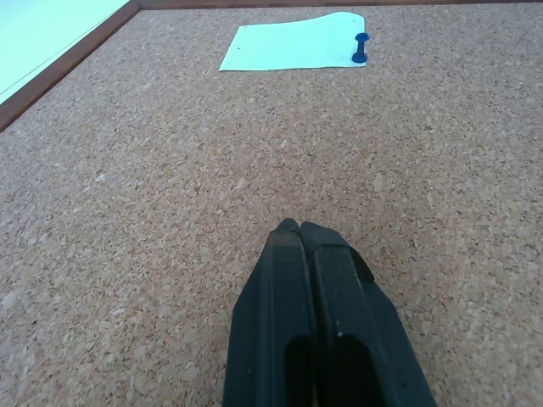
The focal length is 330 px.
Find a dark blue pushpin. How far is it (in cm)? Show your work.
Location: (362, 47)
Edges: (358, 63), (362, 33)
Span in the image = sqrt((362 - 358)**2 + (63 - 33)**2) = 30 px
Real span ~ 1.4 cm
Depth = focal length * real span / span in the image = 330 * 1.4 / 30 = 15.4 cm
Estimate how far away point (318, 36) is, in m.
0.19
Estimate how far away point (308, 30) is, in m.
0.19
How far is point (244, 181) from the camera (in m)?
0.13
